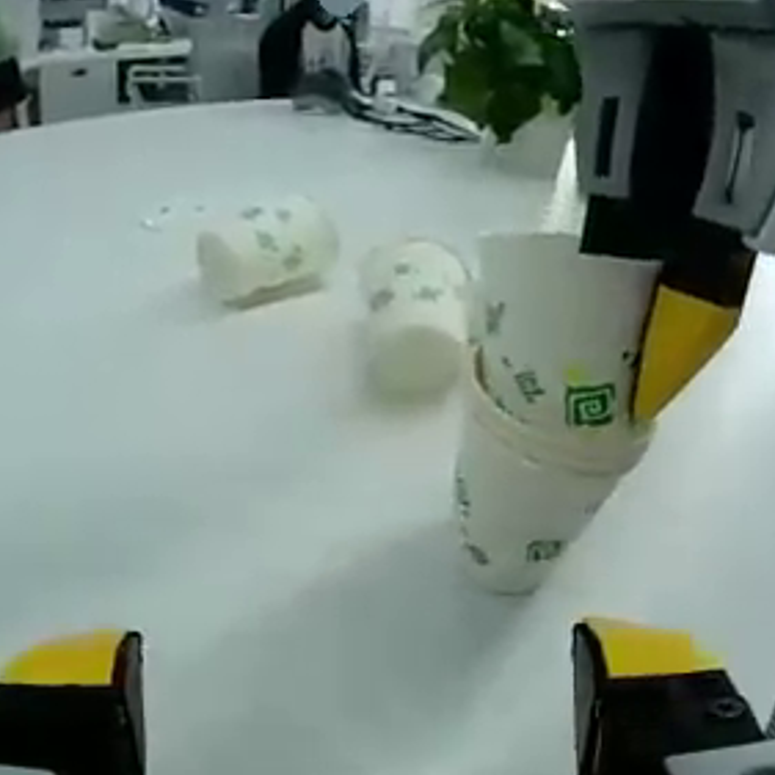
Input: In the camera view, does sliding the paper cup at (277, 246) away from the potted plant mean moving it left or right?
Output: Left
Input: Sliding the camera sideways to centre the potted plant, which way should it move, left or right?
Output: Right
